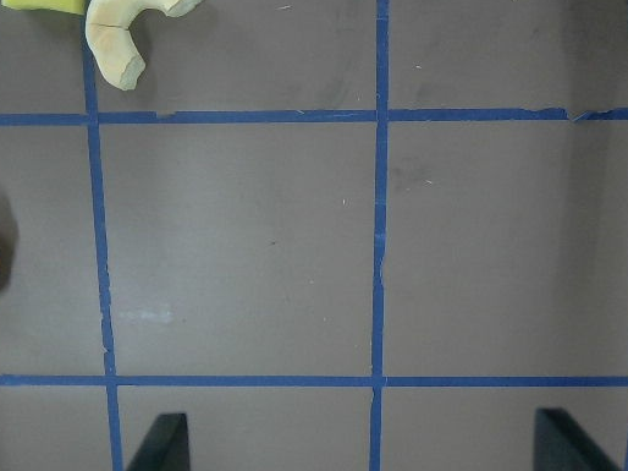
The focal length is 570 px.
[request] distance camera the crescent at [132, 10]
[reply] It's about 443 millimeters away.
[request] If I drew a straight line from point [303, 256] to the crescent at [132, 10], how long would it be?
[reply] They're about 244 millimeters apart.
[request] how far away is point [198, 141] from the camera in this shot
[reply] Roughly 482 millimeters from the viewpoint.
